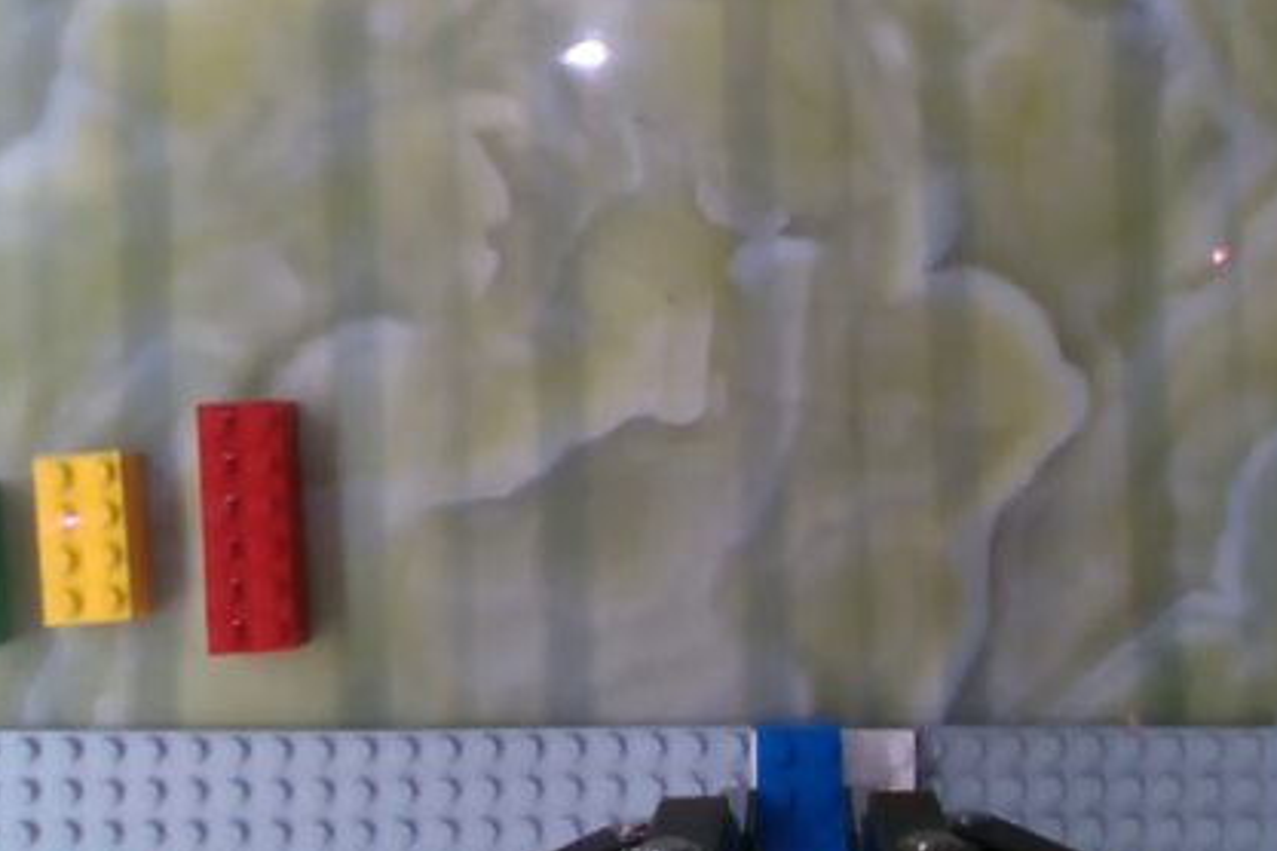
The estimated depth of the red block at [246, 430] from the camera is 10 inches.
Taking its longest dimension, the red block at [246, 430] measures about 2 inches.
